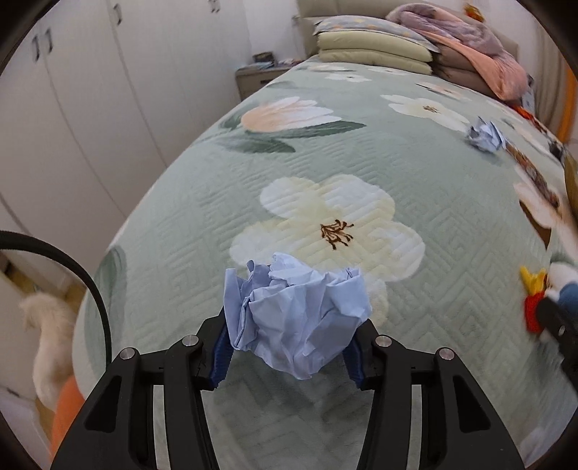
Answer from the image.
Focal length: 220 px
Operator: Depth difference? pixel 415,172 vs. pixel 139,384. Roughly is fine.
Robot: 0.13 meters
Operator: What's the camera's distance to pixel 343,257? Roughly is fine.
Robot: 0.14 meters
Operator: distance from camera to pixel 336,150? Roughly is fine.
Robot: 0.21 meters
Operator: What is the depth value of pixel 357,413? Roughly is fine.
Robot: 0.08 meters
Operator: Pixel 302,218 vs pixel 432,260, which is nearer the lens?
Robot: pixel 432,260
Operator: Can you measure pixel 139,384 to pixel 343,257? Roughly is fine.
Robot: 0.13 meters
